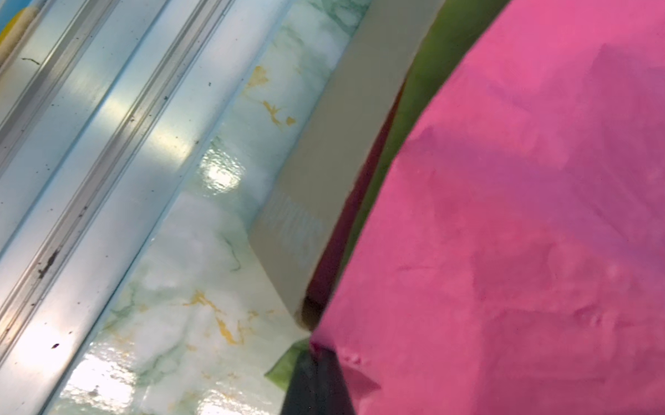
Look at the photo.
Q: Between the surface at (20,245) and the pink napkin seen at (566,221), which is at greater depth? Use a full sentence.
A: Of the surface at (20,245) and the pink napkin seen at (566,221), the camera is farther from the surface at (20,245).
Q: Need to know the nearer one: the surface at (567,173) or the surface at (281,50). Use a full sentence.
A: In this photo, of the surface at (567,173) and the surface at (281,50), the one closer to the camera is the surface at (567,173).
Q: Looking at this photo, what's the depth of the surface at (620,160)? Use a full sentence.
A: The camera sees the surface at (620,160) at a depth of 10.3 centimetres.
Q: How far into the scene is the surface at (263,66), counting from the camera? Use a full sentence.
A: The z-distance from the camera to the surface at (263,66) is 13.6 centimetres.
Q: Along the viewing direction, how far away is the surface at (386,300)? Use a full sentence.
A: The surface at (386,300) is at a depth of 9.6 centimetres.
